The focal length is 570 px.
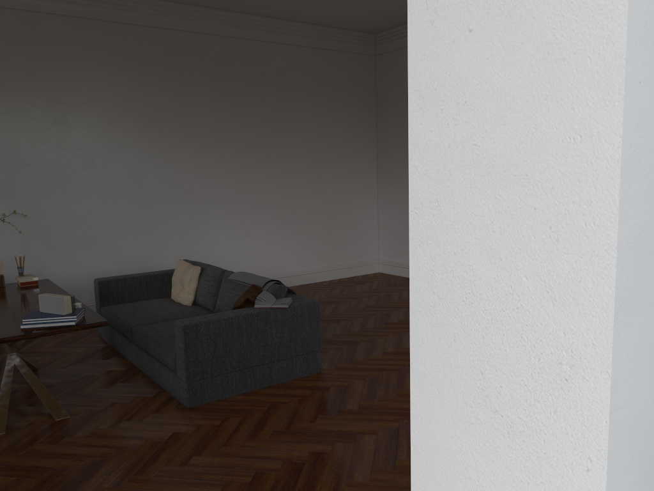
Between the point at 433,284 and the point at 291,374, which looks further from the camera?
the point at 291,374

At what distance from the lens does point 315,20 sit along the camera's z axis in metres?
8.43

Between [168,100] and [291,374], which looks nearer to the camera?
[291,374]

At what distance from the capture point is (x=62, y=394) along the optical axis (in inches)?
181

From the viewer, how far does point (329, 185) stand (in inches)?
360

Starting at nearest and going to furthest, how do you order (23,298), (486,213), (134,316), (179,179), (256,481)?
(486,213)
(256,481)
(23,298)
(134,316)
(179,179)

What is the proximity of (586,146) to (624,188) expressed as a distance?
2.16 ft

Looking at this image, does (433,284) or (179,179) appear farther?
(179,179)

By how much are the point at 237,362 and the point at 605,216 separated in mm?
4109

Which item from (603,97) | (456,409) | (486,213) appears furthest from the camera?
(456,409)

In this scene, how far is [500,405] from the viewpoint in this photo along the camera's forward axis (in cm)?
71

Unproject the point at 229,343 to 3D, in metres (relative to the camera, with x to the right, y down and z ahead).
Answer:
(-0.76, 0.67, 4.41)

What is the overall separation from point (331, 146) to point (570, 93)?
866 centimetres

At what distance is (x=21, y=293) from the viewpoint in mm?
4977

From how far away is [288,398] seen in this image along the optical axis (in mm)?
4396

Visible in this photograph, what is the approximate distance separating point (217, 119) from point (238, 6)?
1.52 m

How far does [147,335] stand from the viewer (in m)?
4.96

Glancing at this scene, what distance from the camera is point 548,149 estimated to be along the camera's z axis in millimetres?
617

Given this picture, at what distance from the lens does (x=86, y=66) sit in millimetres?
6866

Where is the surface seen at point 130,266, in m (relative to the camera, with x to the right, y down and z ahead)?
(-2.57, 0.12, 7.42)

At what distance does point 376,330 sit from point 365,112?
4523mm

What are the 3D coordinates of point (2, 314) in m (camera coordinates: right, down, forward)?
(-2.40, 0.42, 4.19)

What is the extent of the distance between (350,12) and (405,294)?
4096 millimetres
